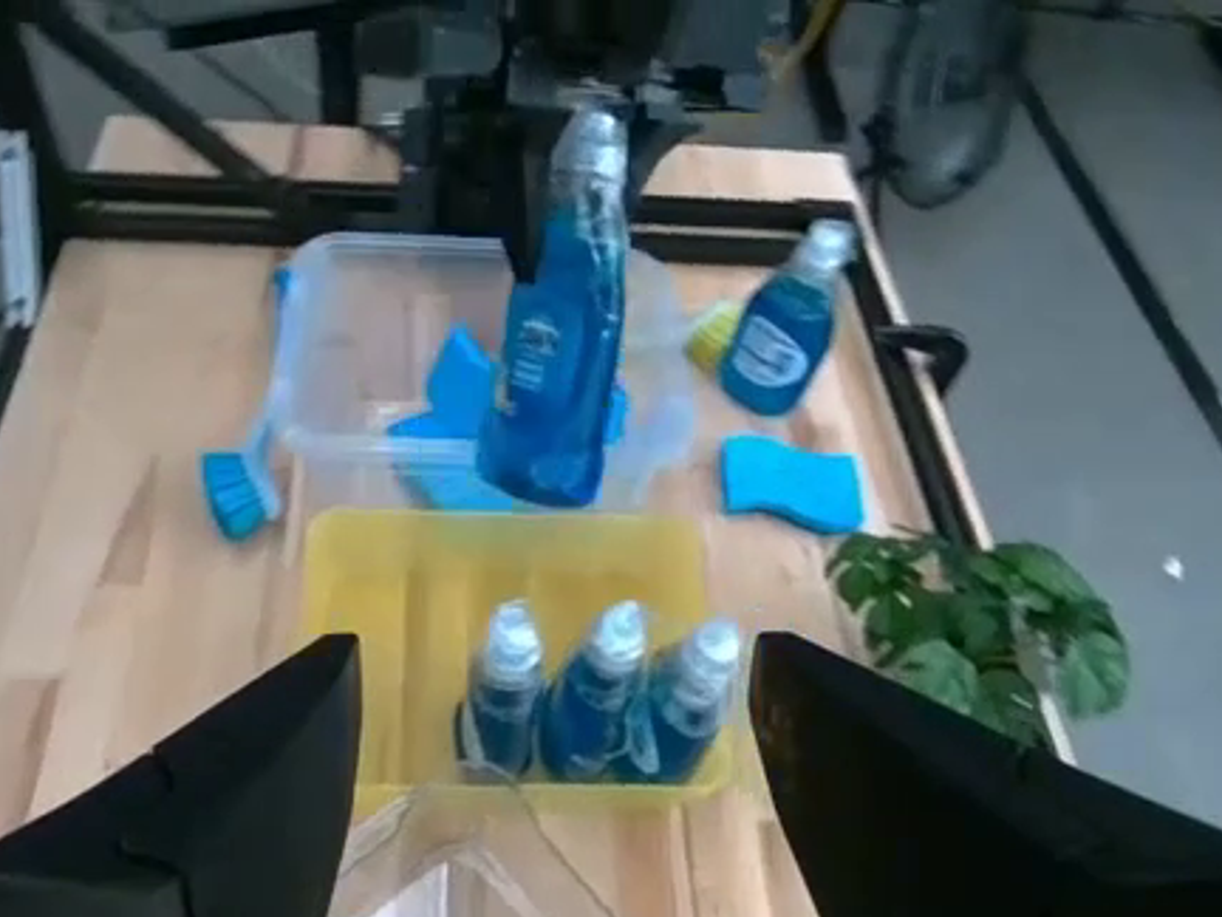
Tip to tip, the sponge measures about 11.1 centimetres.
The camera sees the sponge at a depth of 70.1 centimetres.
